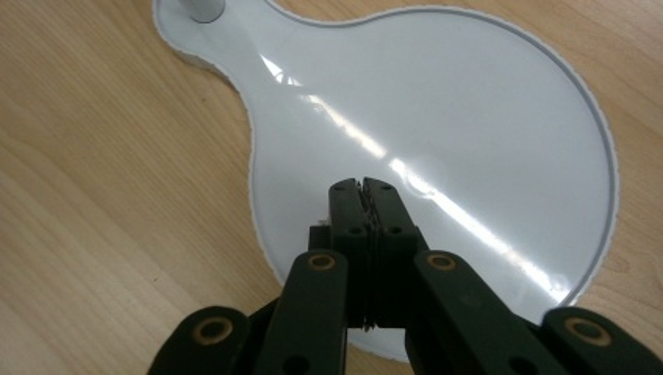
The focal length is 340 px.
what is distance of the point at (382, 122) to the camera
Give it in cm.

About 16.6 cm

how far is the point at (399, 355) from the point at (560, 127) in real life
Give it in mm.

About 129 mm

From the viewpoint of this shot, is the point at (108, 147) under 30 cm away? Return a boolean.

True

